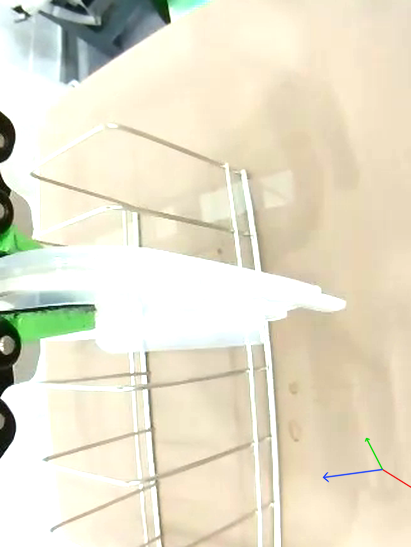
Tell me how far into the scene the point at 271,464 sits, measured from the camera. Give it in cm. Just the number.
23.5

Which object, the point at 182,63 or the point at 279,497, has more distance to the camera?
point at 182,63

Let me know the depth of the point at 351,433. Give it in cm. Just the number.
21.2

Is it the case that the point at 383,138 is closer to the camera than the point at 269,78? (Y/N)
Y.

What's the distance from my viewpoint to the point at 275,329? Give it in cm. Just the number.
24.5

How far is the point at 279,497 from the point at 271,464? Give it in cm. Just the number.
1.9

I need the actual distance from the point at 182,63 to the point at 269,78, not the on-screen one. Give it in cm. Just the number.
7.7

